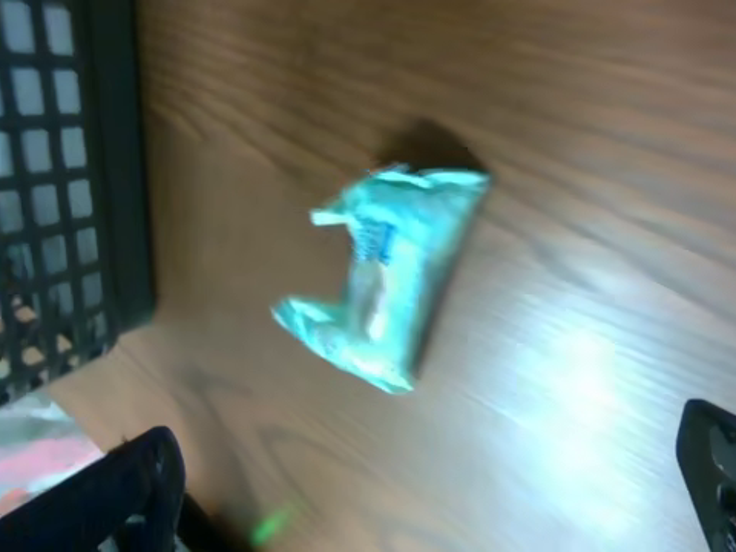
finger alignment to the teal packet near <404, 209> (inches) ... 0.2 to the left, then 0.3 up
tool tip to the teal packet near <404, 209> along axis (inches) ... 5.3
